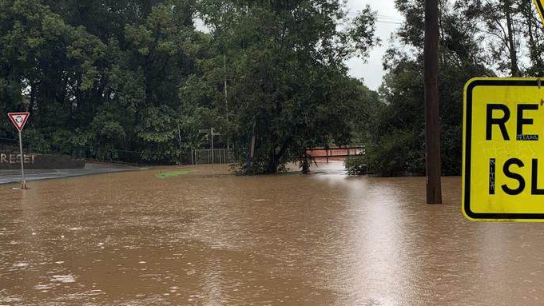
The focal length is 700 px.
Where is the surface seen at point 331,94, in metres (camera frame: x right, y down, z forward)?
(2.87, -2.84, 33.95)

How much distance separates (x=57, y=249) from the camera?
12293 mm

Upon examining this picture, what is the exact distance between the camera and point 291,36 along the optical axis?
34.6 m

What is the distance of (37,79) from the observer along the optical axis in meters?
55.1

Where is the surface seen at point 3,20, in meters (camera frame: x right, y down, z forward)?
(-20.08, -9.93, 51.92)

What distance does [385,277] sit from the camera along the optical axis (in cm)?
946

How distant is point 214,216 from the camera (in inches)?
674

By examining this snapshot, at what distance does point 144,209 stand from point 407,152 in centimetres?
1602

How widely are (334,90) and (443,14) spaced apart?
21.3 ft

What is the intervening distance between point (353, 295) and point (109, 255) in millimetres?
4829

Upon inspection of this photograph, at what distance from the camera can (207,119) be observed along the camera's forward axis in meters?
36.6

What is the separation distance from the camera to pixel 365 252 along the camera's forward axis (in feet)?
37.6

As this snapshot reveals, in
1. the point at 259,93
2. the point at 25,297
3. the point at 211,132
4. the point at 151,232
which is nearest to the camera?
the point at 25,297

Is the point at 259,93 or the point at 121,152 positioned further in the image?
the point at 121,152

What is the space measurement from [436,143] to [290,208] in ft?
14.5

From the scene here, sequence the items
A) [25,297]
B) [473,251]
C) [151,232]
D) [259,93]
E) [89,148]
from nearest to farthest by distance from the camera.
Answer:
[25,297] < [473,251] < [151,232] < [259,93] < [89,148]

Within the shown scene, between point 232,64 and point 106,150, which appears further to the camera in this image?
point 106,150

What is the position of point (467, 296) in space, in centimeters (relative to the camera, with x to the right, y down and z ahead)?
(229, 168, 829)

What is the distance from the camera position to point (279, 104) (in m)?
34.5

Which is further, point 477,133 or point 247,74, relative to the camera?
point 247,74

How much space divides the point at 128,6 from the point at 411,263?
49.7 metres

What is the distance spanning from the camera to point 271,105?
1344 inches

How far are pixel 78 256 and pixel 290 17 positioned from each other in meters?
25.4
